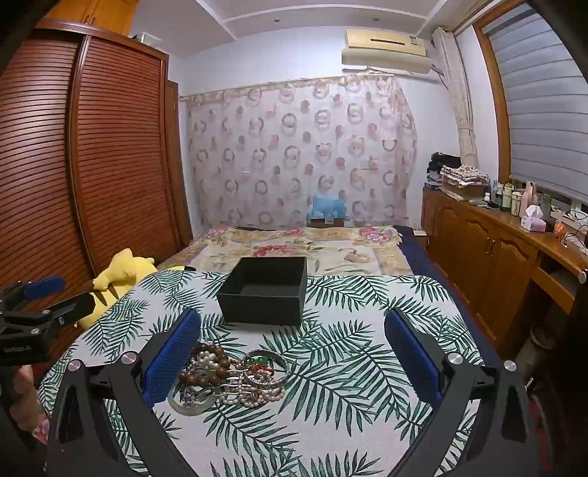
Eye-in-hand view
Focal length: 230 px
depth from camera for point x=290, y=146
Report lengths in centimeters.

202.3

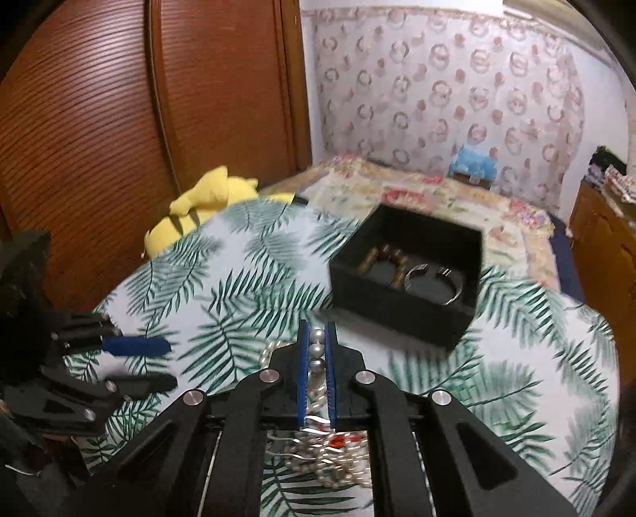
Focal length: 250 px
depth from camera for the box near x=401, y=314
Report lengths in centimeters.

19.2

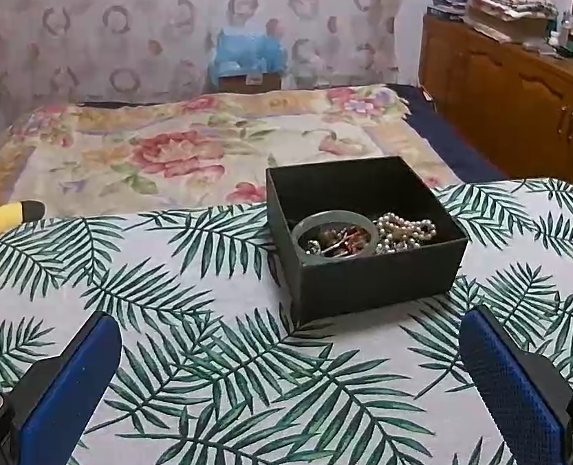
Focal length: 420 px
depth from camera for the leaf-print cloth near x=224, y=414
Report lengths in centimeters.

24.4

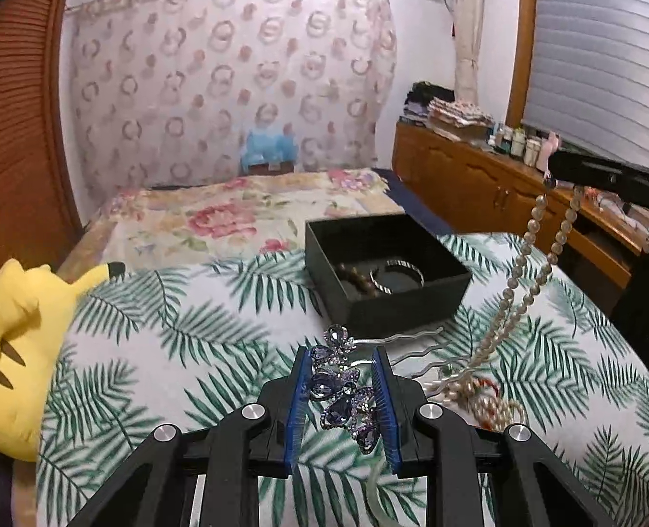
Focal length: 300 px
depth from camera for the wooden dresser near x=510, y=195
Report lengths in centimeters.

124.0

